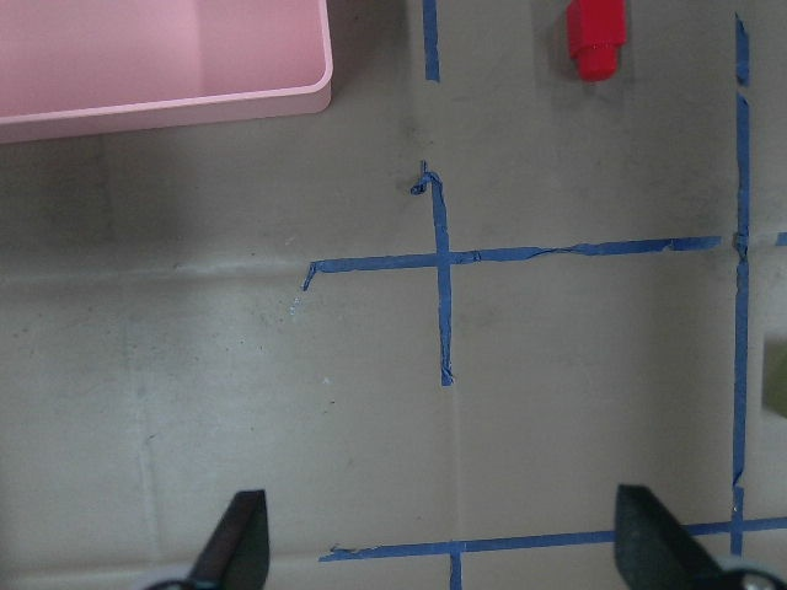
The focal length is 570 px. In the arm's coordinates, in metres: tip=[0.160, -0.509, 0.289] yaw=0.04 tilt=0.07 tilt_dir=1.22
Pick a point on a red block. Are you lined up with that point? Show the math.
Red block: pixel (597, 21)
Going straight down, the gripper lands at: (403, 349)
Error right in the picture: about 0.139 m
Error up in the picture: about 0.234 m
Picture right, in the arm's axes = (cos(yaw), sin(yaw)) = (cos(0.04), sin(0.04)) = (0.999, 0.040)
Picture up, in the arm's axes = (-sin(yaw), cos(yaw)) = (-0.040, 0.999)
Move = error right * picture right + error up * picture up = 0.139 * (0.999, 0.040) + 0.234 * (-0.040, 0.999) = (0.130, 0.239) m
New position = tip + move = (0.160, -0.509) + (0.130, 0.239) = (0.290, -0.270) m
Distance to move = sqrt(0.130^2 + 0.239^2) = 0.272 m
Lined up (within 0.02 m)? 0.272 >= 0.02, so no
